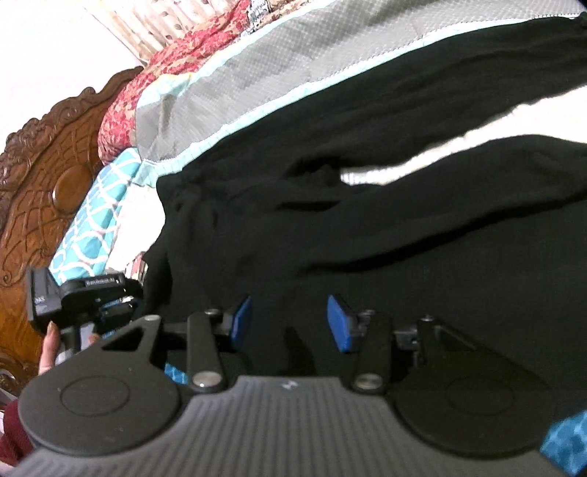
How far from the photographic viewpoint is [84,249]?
608mm

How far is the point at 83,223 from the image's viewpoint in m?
0.669

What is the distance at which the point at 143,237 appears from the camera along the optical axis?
0.542 metres

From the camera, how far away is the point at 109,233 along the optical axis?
66.6 cm

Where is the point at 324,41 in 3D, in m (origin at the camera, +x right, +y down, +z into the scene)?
(0.078, -0.397, 0.455)

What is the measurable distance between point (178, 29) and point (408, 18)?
4.122 ft

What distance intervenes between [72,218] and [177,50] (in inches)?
32.08

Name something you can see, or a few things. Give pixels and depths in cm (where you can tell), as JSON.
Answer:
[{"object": "bed", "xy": [257, 77], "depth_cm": 56.4}, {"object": "black pants", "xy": [391, 214]}]

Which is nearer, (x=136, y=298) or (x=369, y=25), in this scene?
(x=136, y=298)

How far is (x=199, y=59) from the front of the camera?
79.9 centimetres

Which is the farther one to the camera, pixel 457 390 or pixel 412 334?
pixel 412 334

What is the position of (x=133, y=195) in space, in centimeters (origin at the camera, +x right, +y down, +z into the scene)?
(-44.7, -12.2, 71.3)

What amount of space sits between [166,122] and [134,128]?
0.492 feet

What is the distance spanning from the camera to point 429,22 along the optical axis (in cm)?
31.4

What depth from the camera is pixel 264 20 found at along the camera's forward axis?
653 mm

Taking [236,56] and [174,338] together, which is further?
[236,56]

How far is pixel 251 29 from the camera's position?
2.237ft

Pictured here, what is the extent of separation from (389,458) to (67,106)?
139.5 centimetres
